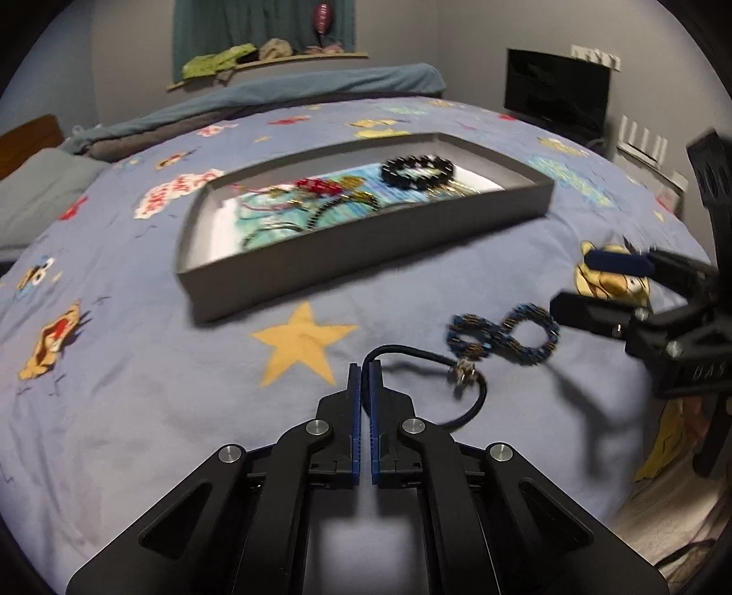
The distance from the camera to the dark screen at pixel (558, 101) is 94.2 centimeters.
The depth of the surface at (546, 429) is 10.6 centimeters.
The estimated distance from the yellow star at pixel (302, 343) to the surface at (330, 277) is 4.4 centimeters.
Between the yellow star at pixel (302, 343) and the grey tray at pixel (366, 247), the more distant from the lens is the grey tray.
